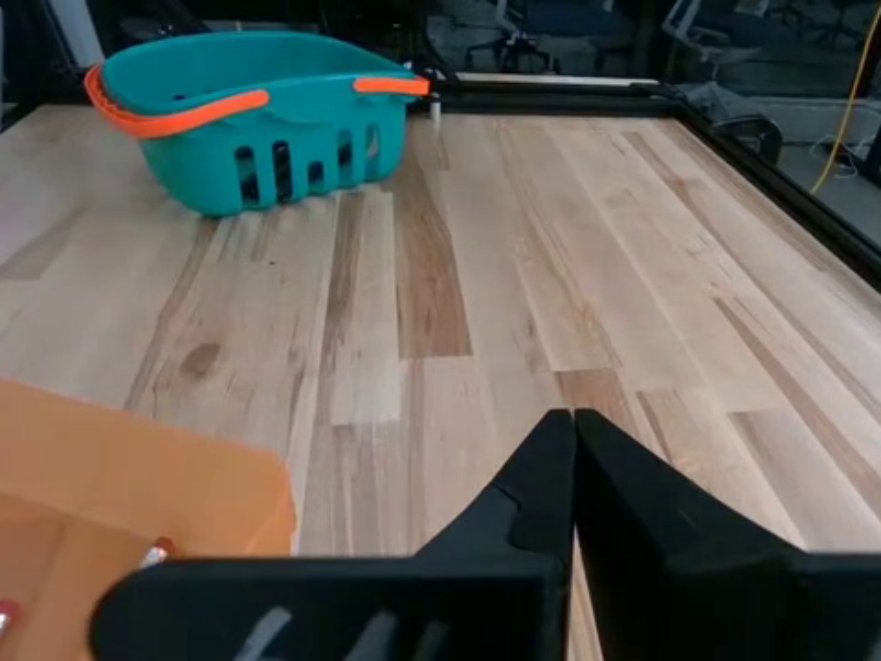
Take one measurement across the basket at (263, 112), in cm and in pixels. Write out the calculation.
Actual size ~ 20.5 cm
Edges: (126, 133), (408, 104)
Size in pixels = sqrt((408 - 126)**2 + (133 - 104)**2) = 283 px
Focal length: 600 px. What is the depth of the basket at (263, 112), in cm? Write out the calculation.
Depth = focal length * actual size / size in pixels = 600 * 20.5 / 283 = 43.5 cm
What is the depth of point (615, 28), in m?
3.164
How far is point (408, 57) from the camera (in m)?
0.691
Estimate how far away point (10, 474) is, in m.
0.251
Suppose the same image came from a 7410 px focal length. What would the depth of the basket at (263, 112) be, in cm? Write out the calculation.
Depth = focal length * actual size / size in pixels = 7410 * 20.5 / 283 = 536.8 cm
